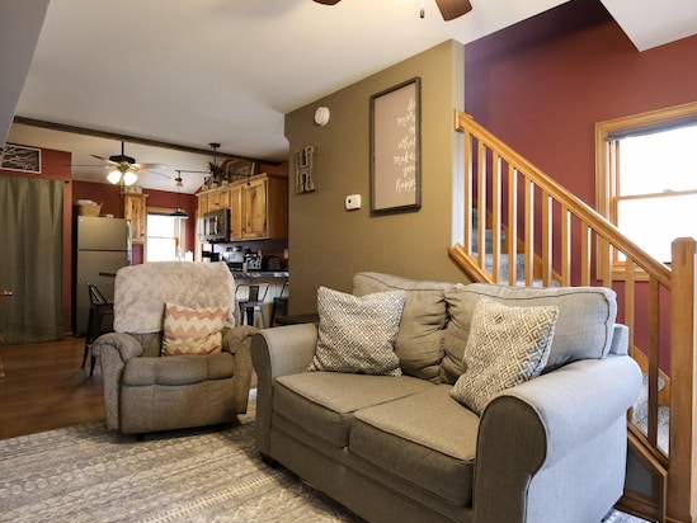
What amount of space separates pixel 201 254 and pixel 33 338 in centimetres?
338

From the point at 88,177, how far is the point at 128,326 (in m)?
5.95

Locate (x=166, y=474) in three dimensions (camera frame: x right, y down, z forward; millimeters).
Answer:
(-895, 1050, 2195)

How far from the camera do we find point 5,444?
8.37 feet

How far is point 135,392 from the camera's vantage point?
8.31 feet

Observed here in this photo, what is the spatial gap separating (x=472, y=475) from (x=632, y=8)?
2.64 m

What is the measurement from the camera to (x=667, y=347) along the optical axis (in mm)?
2844

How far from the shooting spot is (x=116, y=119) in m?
4.64

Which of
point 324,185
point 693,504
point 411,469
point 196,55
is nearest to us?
point 411,469

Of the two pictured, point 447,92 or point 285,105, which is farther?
point 285,105

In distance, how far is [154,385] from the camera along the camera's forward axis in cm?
256

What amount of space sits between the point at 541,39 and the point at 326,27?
1827mm

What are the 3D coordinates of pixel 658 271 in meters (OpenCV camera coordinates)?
(1.37, 0.04, 1.88)

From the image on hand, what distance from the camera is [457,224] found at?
291 cm

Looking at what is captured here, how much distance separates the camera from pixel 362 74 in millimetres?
3430

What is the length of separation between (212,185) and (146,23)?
14.0 feet

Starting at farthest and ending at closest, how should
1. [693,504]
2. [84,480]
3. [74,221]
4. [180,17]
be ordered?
[74,221]
[180,17]
[84,480]
[693,504]

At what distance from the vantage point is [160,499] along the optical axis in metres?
1.97

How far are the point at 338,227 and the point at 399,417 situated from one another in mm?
2308

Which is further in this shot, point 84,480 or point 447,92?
point 447,92

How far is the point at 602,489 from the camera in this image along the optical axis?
166 cm

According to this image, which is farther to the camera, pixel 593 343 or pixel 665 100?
pixel 665 100

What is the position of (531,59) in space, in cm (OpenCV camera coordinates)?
(149, -165, 351)
